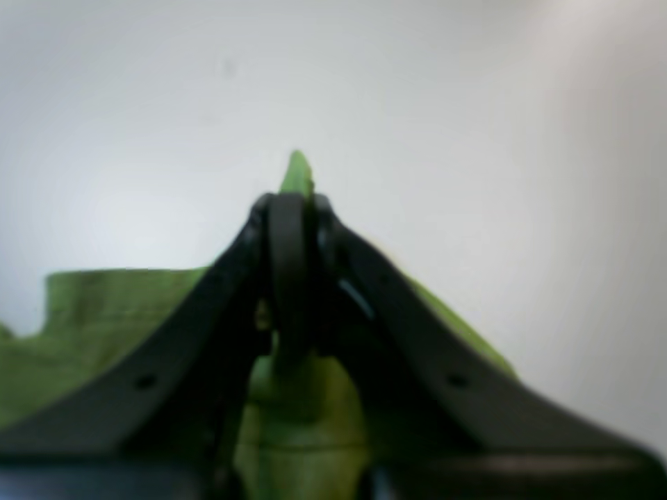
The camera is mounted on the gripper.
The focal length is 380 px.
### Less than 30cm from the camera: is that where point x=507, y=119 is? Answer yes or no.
yes

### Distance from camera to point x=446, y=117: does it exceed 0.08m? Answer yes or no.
yes

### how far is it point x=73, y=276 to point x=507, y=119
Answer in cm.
about 20.5cm

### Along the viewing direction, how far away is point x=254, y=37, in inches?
about 8.0in

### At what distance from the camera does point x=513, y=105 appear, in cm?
about 18.7cm

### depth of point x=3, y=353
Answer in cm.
about 13.1cm

